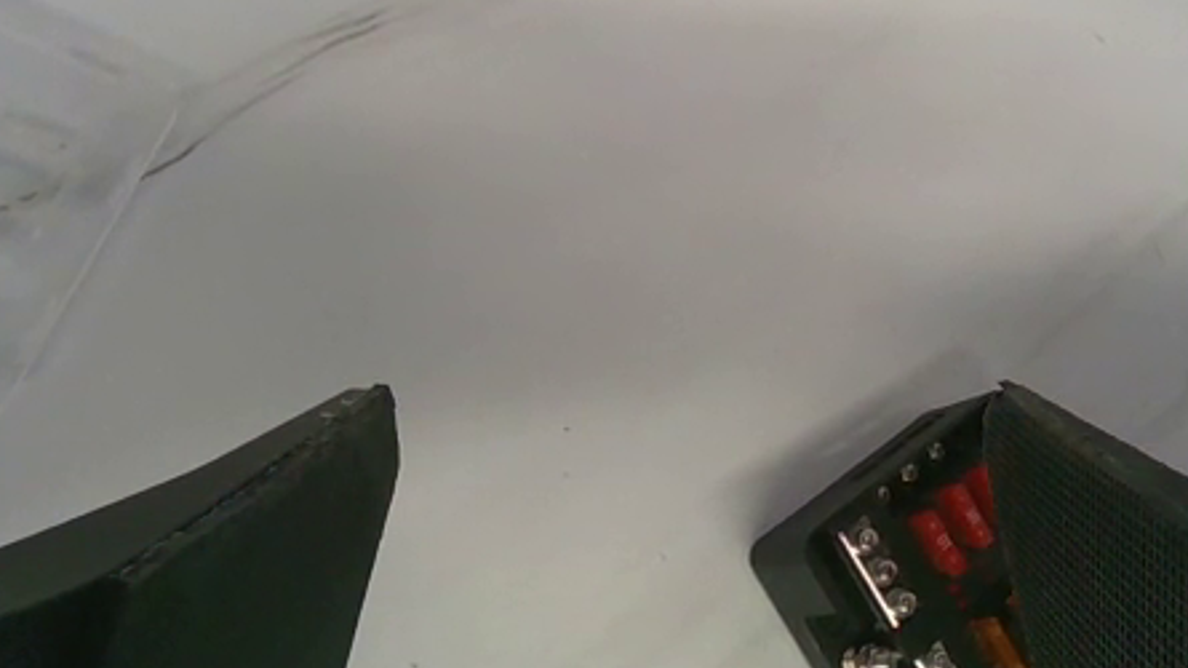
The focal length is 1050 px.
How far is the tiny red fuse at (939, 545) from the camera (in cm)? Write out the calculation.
True size ≈ 2.0 cm
Endpoints: (918, 514), (960, 576)
Apparent size = √((960 - 918)² + (576 - 514)²) = 75 px
Distance from the camera = focal length · true size / apparent size = 1050 · 2.0 / 75 = 28.0 cm
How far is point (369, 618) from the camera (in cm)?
25.3
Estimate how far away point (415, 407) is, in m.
0.272
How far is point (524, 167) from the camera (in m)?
0.304
